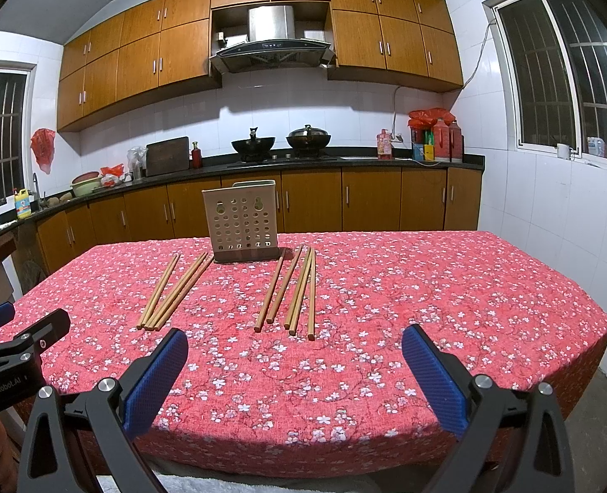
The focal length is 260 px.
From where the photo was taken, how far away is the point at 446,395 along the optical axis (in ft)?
0.215

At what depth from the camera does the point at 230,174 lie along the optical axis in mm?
1495

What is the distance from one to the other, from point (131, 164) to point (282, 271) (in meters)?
2.118

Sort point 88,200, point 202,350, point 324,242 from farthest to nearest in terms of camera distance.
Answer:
point 88,200 → point 324,242 → point 202,350

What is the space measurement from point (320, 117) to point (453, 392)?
2157 mm

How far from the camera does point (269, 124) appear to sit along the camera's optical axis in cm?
190.3

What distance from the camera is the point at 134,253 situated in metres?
0.539

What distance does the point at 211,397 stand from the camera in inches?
7.54

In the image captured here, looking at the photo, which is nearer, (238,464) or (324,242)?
(238,464)

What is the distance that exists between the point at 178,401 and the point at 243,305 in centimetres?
17.0

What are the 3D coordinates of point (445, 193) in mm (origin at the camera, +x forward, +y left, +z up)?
(1622, -1016, 387)

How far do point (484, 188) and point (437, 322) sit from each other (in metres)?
1.890

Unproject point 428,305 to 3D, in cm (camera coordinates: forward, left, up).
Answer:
(31.1, -16.9, -7.7)

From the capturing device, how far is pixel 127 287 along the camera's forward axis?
38.0 centimetres

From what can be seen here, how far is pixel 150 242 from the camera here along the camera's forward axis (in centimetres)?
60.6

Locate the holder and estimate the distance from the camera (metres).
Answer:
(241, 220), 0.451 metres

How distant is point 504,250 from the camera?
1.601 ft

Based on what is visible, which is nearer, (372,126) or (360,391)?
(360,391)
